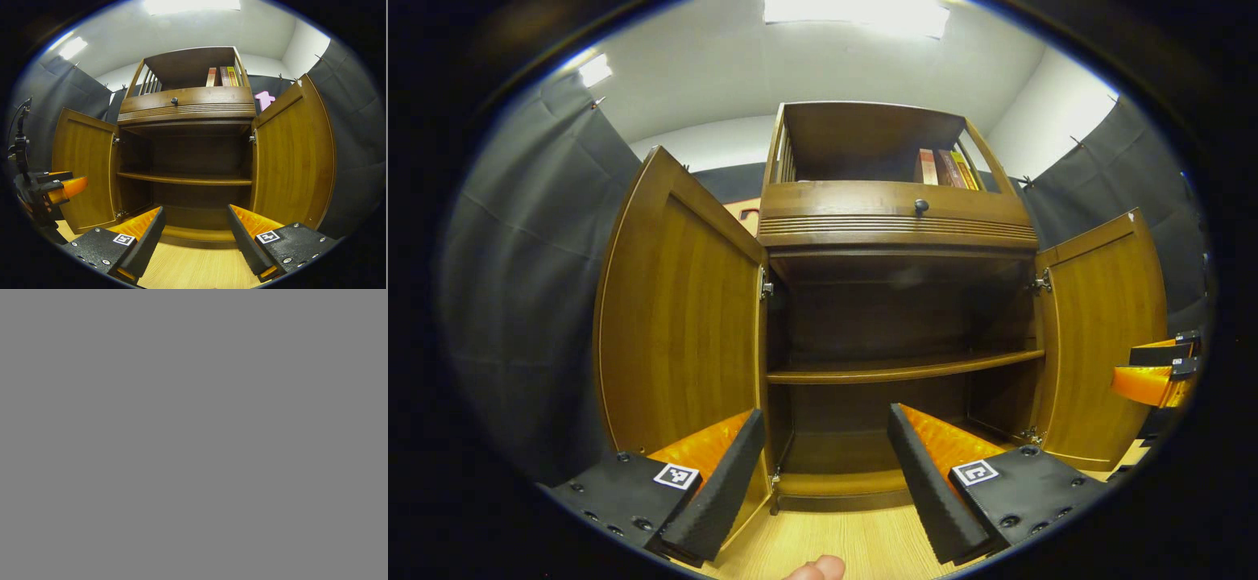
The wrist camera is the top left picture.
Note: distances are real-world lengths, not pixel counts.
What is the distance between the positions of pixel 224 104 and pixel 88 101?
1.305 meters

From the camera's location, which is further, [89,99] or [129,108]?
[89,99]

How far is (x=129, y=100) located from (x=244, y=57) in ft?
6.814

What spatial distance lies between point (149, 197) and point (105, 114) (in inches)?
45.66

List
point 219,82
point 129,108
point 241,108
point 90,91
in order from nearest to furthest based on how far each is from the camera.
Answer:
point 241,108 → point 129,108 → point 219,82 → point 90,91

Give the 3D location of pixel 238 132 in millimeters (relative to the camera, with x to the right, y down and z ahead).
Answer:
(225, -66, 597)

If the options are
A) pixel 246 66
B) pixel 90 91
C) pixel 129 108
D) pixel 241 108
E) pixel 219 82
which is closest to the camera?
pixel 241 108

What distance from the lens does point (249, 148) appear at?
445 millimetres

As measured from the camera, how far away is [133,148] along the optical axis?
623mm

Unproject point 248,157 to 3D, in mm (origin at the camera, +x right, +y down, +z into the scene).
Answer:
(218, 55, 467)

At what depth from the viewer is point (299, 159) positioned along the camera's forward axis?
15.9 cm

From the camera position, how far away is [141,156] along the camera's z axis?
0.695 m

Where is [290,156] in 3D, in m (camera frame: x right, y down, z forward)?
(0.182, 0.023, 0.188)

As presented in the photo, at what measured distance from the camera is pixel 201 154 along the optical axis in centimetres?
78.2

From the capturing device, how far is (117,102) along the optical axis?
123.3 centimetres

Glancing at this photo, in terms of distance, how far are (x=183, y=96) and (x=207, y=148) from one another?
0.406m

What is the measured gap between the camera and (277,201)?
8.12 inches

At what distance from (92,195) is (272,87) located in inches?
59.76

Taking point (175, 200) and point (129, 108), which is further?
point (175, 200)

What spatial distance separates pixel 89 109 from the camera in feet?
3.056

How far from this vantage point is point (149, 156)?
78.4 centimetres

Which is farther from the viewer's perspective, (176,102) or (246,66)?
(246,66)

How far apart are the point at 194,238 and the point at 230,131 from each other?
0.565 metres
